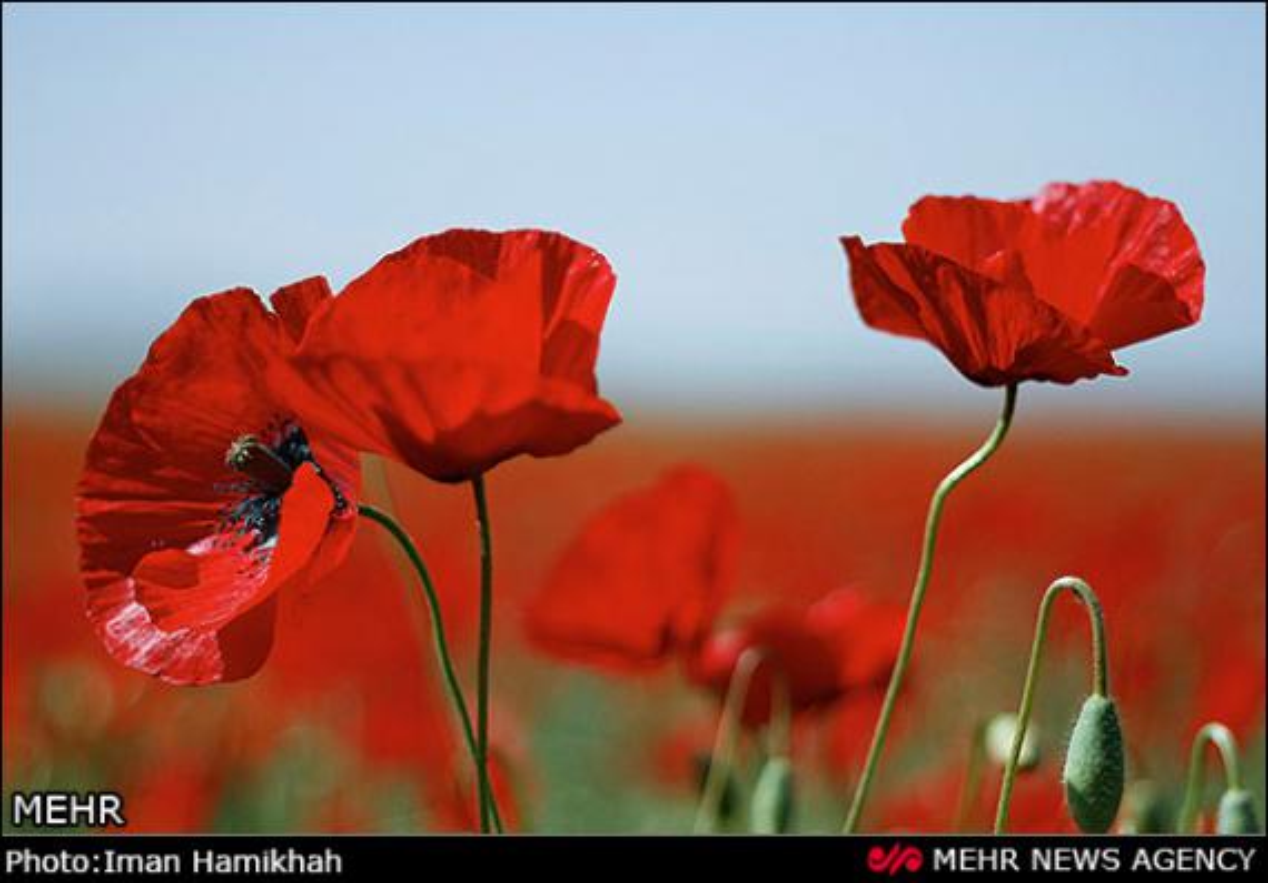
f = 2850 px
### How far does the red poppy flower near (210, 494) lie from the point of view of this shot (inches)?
around 19.0 in

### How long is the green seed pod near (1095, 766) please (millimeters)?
around 21 mm

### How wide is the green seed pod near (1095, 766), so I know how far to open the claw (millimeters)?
around 9 mm

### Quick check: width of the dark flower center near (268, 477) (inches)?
around 0.8 in

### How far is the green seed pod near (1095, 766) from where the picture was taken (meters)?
around 0.447 m

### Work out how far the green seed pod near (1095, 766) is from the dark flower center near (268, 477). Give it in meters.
around 0.145 m

